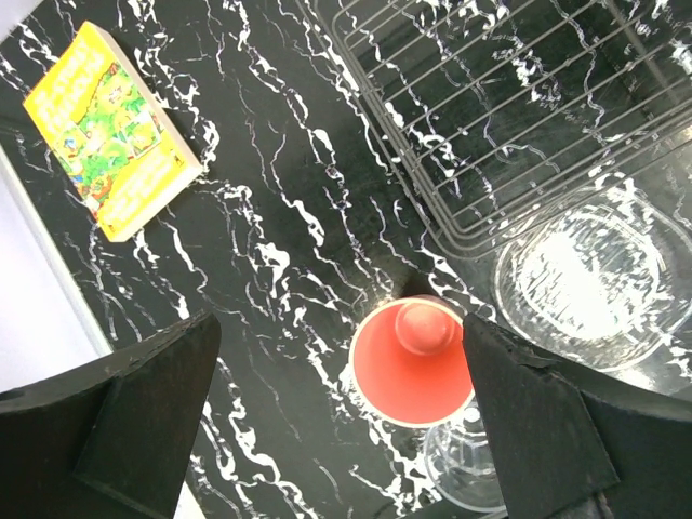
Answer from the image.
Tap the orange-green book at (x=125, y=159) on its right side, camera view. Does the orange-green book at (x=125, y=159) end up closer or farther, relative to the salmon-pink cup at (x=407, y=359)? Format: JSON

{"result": "farther"}

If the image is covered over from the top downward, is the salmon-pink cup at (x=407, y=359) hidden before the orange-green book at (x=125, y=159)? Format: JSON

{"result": "no"}

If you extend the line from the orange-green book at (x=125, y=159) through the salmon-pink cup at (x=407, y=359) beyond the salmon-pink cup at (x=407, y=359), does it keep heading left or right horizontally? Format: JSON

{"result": "right"}

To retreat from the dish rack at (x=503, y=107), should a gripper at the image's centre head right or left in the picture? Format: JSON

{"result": "left"}

